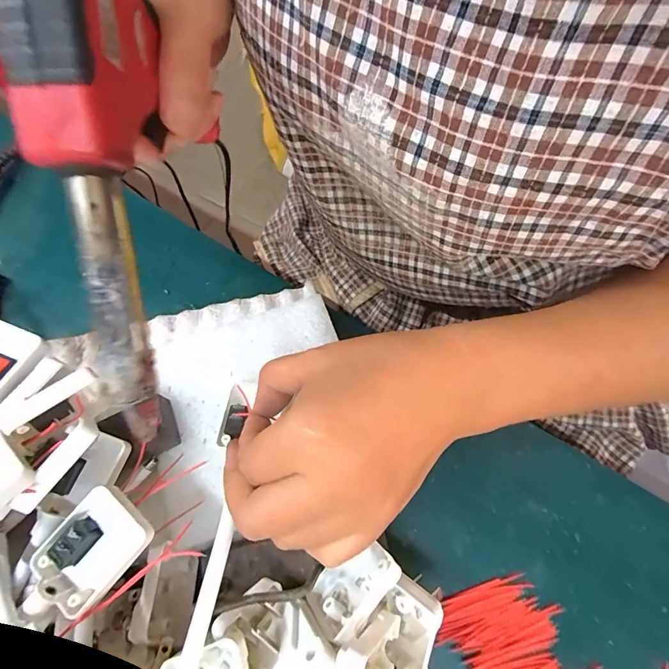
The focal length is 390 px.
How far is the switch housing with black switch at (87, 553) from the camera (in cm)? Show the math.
Opposite edges: (131, 503), (29, 617)
True size ≈ 7.3 cm
Size in pixels = √((131 - 29)² + (617 - 503)²) = 153 px
Depth = focal length × true size / size in pixels = 390 × 7.3 / 153 = 18.6 cm
